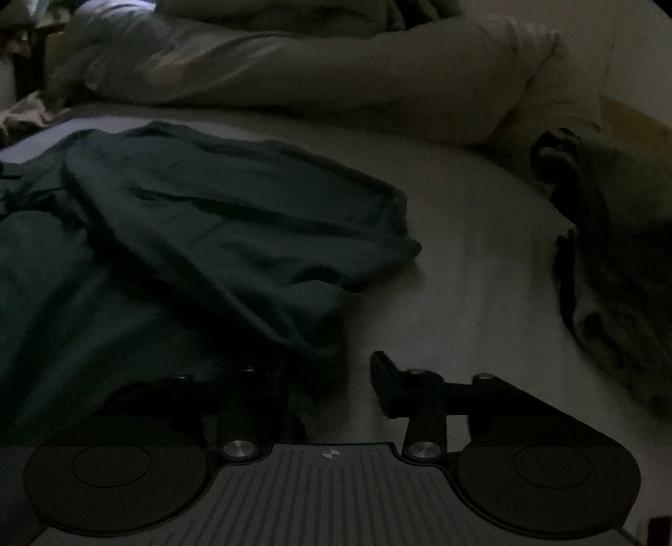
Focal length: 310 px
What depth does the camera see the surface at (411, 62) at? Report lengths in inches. 18.3 in
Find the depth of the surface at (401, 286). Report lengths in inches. 9.3 in
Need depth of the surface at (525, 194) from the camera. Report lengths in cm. 51.0 cm
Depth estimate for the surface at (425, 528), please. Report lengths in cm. 3.9 cm
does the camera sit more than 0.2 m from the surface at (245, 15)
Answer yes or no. yes
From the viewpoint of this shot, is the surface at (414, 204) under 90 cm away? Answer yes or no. yes
